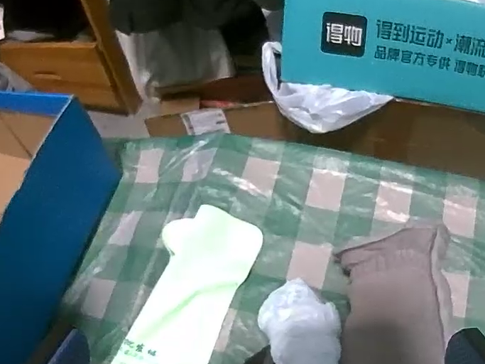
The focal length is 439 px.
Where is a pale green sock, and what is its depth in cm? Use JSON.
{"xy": [185, 311], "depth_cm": 32.1}
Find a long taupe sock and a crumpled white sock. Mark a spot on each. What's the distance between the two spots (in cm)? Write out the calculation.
Long taupe sock: pixel (397, 361), depth ~ 25.4 cm
Crumpled white sock: pixel (305, 340), depth ~ 26.4 cm
Difference across the image ~ 5.9 cm
Depth difference = 26.4 - 25.4 = 1.0 cm
Total distance = sqrt(difference across the image**2 + depth difference**2) = sqrt(5.9**2 + 1.0**2) = 6.0 cm
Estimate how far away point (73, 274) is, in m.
0.366
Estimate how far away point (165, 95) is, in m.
0.855
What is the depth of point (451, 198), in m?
0.352
